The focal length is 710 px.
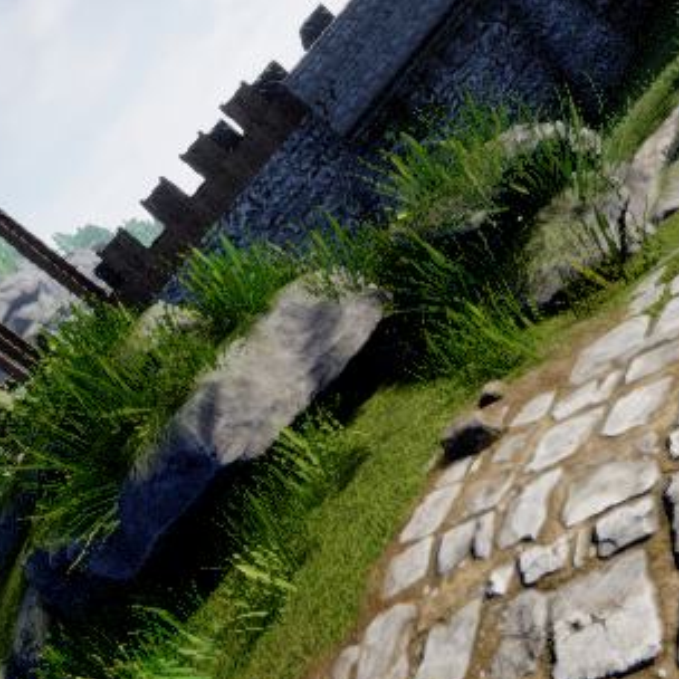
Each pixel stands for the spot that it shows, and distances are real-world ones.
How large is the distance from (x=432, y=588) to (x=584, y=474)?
71 cm

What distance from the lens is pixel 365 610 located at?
2983mm

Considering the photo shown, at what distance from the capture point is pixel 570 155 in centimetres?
528

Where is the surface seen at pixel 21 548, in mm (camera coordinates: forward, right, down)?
(6666, -2979, 1942)

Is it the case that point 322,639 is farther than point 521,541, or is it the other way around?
point 322,639

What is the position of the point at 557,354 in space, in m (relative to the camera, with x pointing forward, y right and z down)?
(3.98, 1.20, 0.07)

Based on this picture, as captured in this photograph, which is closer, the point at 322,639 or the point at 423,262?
the point at 322,639

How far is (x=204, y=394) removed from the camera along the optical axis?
4.75 meters

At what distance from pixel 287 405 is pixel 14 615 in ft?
9.85

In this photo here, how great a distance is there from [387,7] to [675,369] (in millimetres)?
22672

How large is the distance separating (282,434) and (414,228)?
1844 millimetres

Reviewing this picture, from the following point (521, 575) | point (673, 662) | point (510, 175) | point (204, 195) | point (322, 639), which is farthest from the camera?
point (204, 195)

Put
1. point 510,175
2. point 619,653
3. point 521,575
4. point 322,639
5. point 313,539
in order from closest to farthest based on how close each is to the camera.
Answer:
point 619,653
point 521,575
point 322,639
point 313,539
point 510,175

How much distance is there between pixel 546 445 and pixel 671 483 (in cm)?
87

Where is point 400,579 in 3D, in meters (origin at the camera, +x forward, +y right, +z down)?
(2.95, 0.25, 0.97)

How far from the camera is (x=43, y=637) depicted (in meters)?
5.49

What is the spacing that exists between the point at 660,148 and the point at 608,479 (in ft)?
42.6

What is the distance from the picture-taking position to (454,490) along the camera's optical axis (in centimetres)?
326

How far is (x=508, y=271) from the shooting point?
5.05m

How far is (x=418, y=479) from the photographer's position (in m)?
3.65

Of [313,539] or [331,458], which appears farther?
[331,458]

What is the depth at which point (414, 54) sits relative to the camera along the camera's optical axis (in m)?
23.1

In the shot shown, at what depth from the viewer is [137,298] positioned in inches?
875
